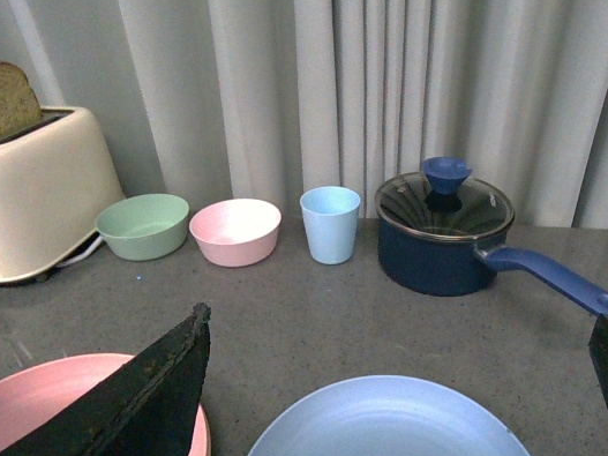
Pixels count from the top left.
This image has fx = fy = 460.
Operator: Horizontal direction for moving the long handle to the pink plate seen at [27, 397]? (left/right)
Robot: Left.
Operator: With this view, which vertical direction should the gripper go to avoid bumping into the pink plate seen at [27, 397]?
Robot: Up.
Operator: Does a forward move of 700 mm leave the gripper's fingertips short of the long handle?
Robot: Nope.
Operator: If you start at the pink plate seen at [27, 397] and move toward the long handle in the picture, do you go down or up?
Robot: Up.
